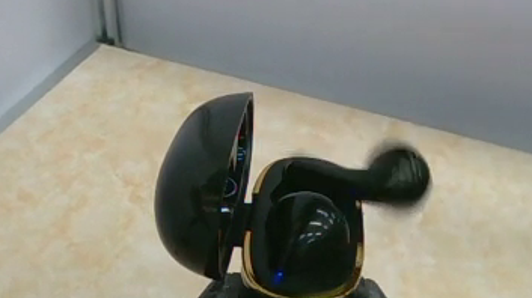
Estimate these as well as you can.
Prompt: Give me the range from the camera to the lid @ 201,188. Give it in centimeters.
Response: 11.4 centimeters.

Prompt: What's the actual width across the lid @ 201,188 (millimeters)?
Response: 16 millimeters.

